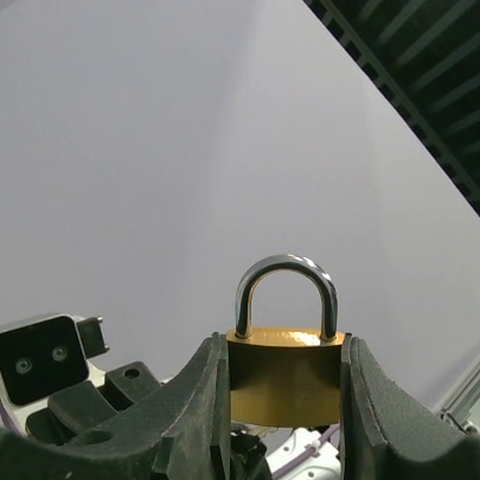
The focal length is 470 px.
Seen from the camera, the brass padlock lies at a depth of 13.6 centimetres.
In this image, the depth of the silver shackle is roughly 13.3 centimetres.
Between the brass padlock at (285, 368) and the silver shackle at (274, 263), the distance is 3.0 centimetres.
